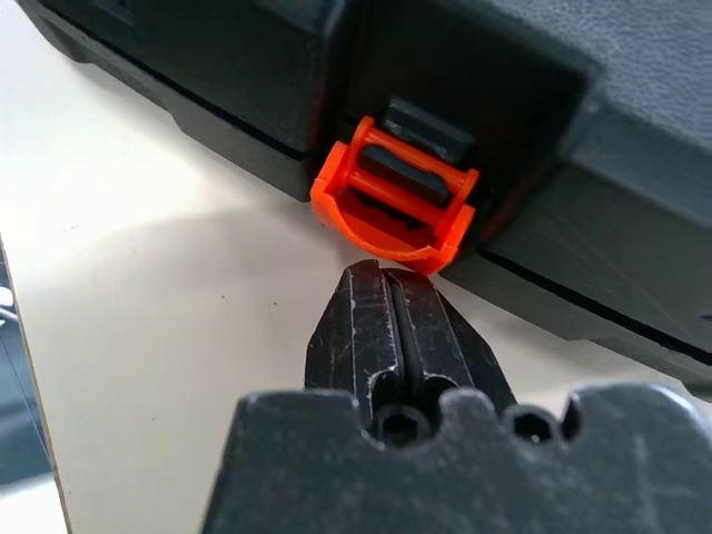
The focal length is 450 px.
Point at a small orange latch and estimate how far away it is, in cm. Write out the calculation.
Position in the image: (421, 239)
Endpoints: (325, 162), (464, 232)
Apparent size = sqrt((464 - 325)^2 + (232 - 162)^2) = 156 px
Actual size ≈ 2.8 cm
Depth = focal length * actual size / apparent size = 450 * 2.8 / 156 = 8.1 cm
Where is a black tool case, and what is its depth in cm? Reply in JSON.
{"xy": [582, 97], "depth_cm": 5.7}
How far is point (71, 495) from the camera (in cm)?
9.2
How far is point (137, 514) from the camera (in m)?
0.09
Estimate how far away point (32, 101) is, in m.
0.12
